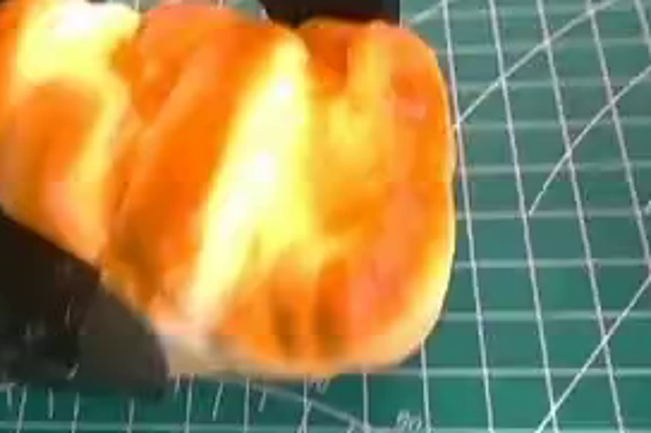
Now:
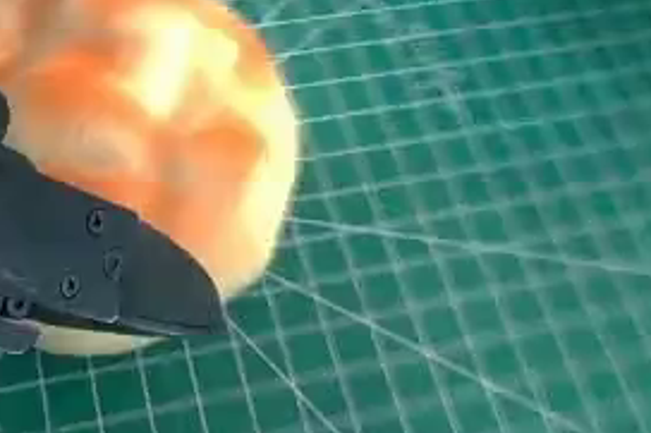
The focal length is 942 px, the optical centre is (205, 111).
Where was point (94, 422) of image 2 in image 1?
out of view
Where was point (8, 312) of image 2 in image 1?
on the gripper
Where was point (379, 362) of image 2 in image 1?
out of view
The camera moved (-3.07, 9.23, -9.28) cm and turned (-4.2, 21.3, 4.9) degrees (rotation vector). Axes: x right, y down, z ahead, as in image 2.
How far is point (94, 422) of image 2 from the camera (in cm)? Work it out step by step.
Match in image 1: out of view, so can't triangulate
Depth ≈ 17.0 cm
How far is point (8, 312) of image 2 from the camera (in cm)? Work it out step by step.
Match in image 1: it moves with the camera, so can't triangulate
Depth ≈ 9.6 cm
